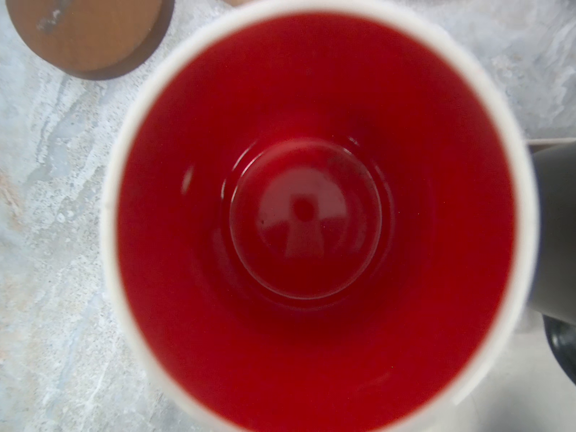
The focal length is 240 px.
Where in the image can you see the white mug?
[308,217]

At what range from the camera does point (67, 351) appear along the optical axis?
0.170 metres

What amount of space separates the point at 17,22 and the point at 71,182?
0.099 meters

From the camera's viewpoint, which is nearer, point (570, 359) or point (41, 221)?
point (570, 359)

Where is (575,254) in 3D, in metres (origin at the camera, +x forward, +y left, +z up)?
(0.081, -0.097, -0.012)

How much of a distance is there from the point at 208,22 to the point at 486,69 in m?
0.182

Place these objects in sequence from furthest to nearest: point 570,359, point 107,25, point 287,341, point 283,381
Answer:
point 107,25
point 570,359
point 287,341
point 283,381

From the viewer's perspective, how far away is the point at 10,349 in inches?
6.77

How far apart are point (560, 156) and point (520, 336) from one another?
11.2cm

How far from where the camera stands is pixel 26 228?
6.75 inches

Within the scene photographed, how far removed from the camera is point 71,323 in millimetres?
170

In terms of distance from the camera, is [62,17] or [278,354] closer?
[278,354]

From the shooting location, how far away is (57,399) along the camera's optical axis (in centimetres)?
17.0

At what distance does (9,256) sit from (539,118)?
36.6 cm

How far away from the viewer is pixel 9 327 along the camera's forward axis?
172mm

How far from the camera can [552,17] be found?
15.3 centimetres

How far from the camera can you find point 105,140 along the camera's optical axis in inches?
6.63

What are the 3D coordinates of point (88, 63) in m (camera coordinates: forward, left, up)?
(0.159, 0.128, 0.092)
